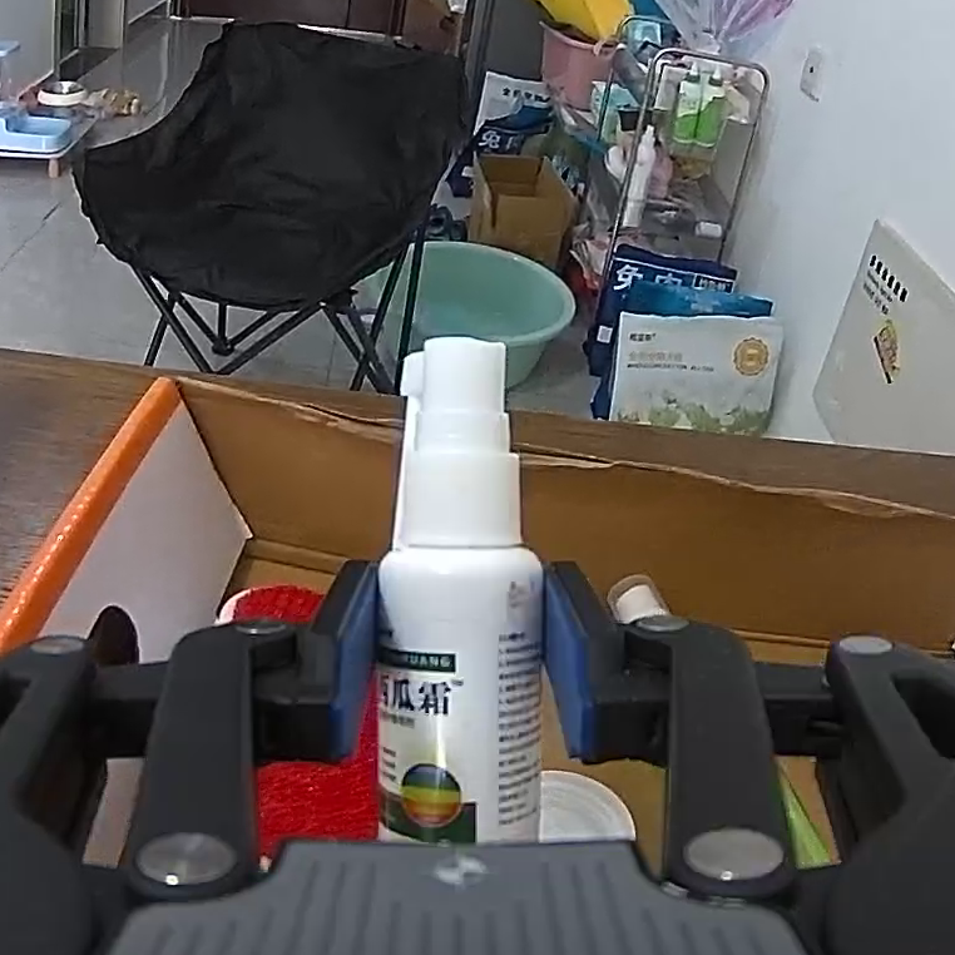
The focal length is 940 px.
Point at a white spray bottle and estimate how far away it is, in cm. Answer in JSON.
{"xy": [458, 579], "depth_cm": 13.2}
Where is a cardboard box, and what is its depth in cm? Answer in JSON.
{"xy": [520, 206], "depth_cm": 206.5}
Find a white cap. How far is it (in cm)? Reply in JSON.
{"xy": [458, 471], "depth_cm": 14.2}
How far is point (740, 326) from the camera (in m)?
1.567
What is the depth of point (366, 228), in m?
1.423
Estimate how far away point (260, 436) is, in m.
0.304
